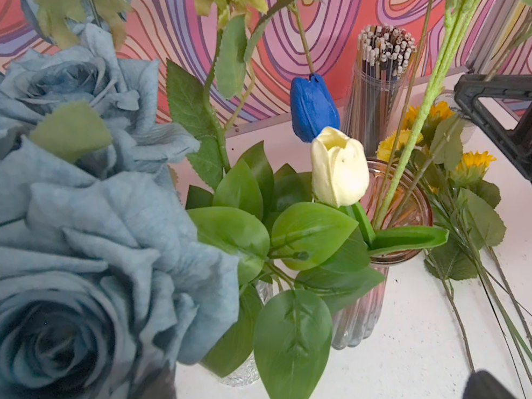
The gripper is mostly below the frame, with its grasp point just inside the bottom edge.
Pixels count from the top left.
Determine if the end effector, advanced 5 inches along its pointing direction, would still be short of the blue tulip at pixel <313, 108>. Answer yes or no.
yes
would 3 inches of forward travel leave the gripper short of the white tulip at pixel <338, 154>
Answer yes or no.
yes
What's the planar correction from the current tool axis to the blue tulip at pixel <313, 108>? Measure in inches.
left by 0.1, then up by 0.9
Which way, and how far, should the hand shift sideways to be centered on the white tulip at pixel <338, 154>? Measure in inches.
right by 0.4
